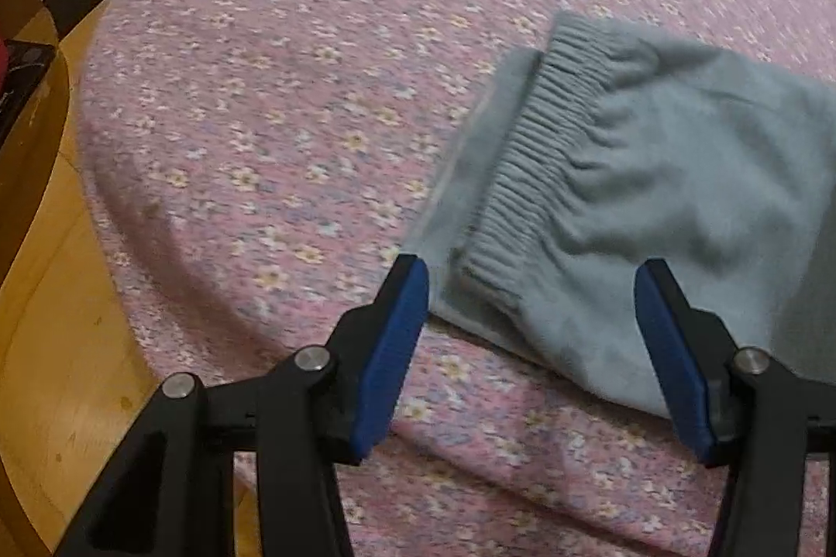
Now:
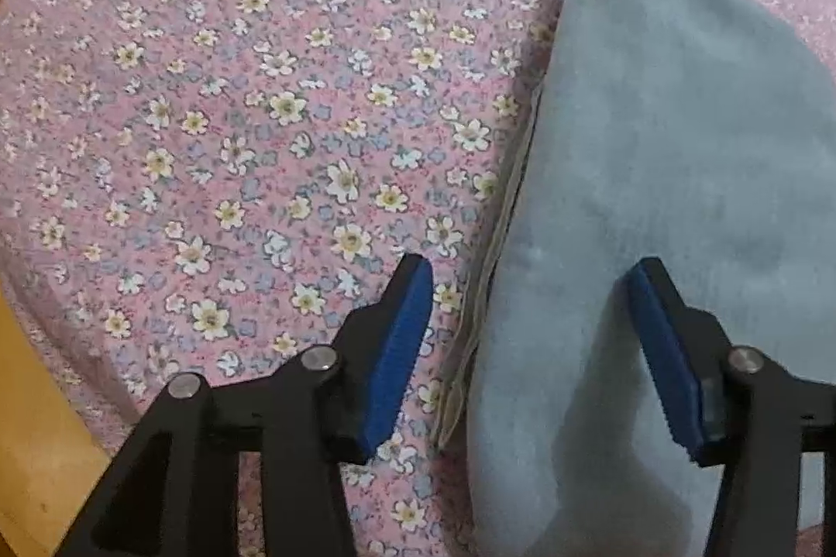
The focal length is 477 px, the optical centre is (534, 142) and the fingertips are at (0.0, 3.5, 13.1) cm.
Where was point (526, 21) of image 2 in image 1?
[512, 15]
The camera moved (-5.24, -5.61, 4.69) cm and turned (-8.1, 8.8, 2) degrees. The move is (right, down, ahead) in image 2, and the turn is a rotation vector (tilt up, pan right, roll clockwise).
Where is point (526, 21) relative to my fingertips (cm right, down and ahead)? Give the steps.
Same point in image 1: (512, 15)
Lens distortion: small
With the camera's turn undone = (512, 15) rotated by (8.1, -8.8, -2) degrees = (428, -62)
Parallax in x = 428 - 526 = -98 px
Pixels from centre = 428 - 534 = -106 px
Depth = (focal length * move right - pixels from centre * move ahead) / parallax = (477 * (-5.24) - (-106) * 4.69) / (-98) = (-2499.48 - (-497.14)) / (-98) = -2002.34 / (-98) = 20.4 cm
Right of the camera = (x - centre x) * depth / focal length = (526 - 534) * 20.4 / 477 = -0.3 cm
Down from the camera = (y - centre y) * depth / focal length = (21 - 142) * 20.4 / 477 = -5.2 cm
From the fingertips = (right, down, depth) - fingertips = (-0.3, -5.2, 20.4) - (0.0, 3.5, 13.1) = (-0.3, -8.7, 7.3) cm
Is that point where the fingertips would close? no
